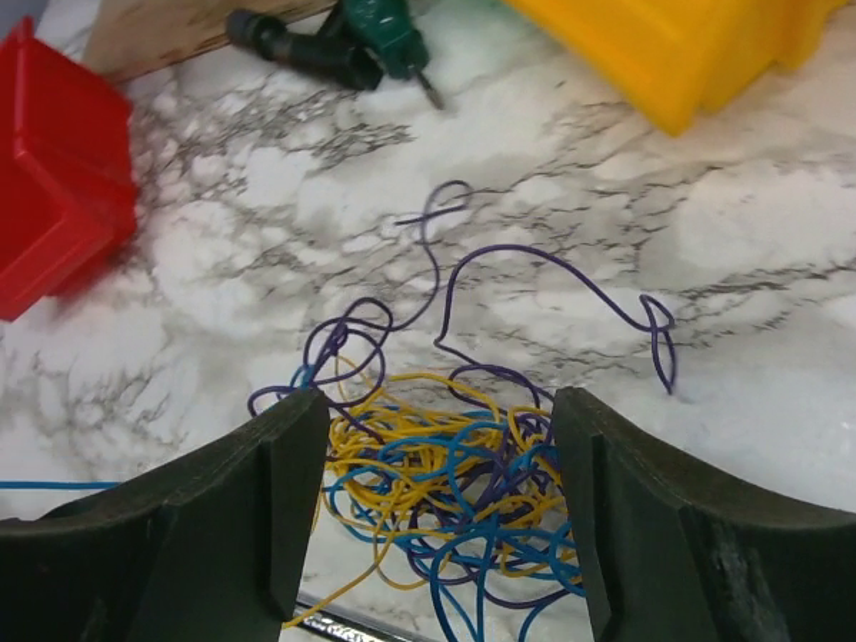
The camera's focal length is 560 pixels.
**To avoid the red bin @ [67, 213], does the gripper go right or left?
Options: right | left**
right

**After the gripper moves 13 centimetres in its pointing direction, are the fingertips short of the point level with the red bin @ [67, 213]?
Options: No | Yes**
Yes

